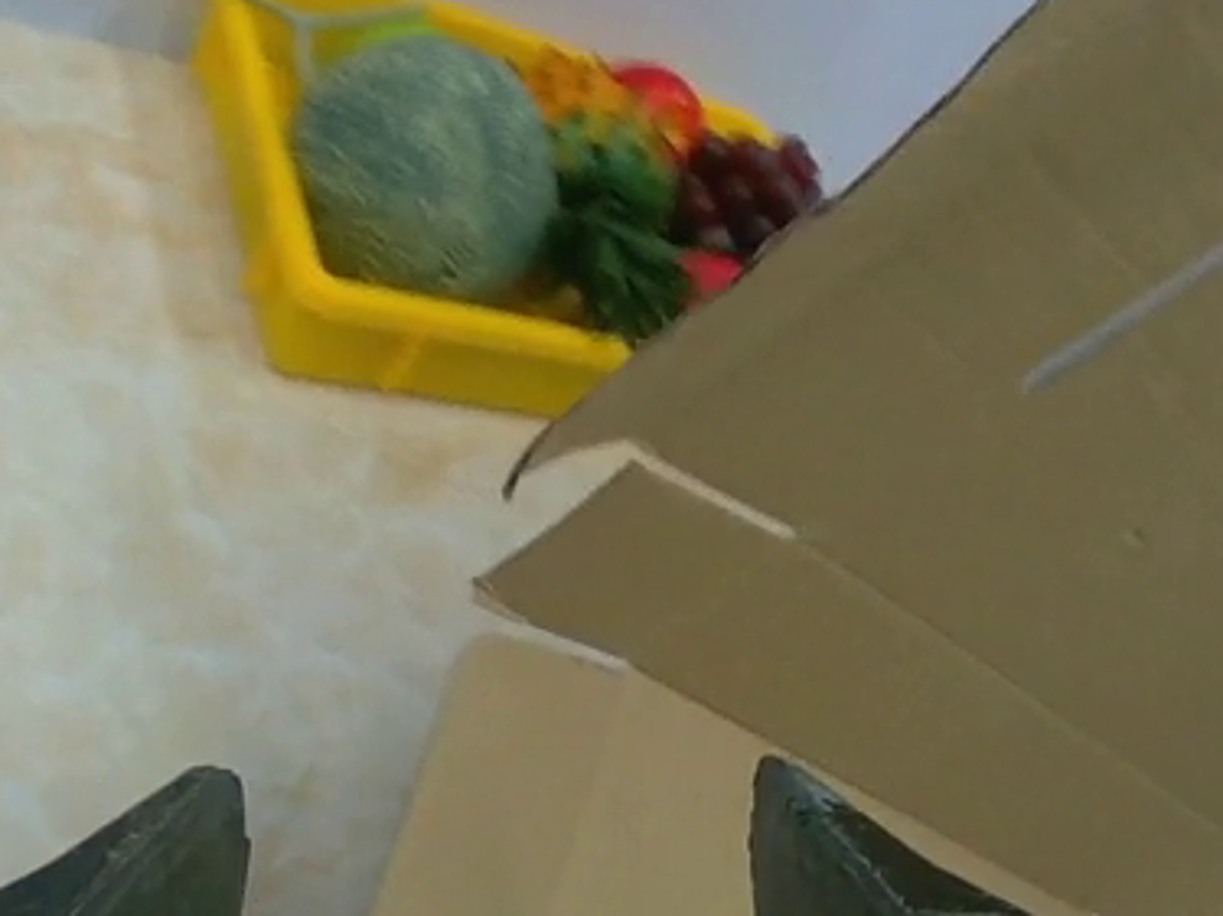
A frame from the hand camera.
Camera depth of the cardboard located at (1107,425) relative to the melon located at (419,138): closer.
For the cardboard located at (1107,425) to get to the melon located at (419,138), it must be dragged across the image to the left.
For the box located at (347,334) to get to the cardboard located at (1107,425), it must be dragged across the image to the right.
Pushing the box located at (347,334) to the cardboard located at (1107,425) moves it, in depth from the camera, closer
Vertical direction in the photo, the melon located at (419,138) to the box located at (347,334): down.
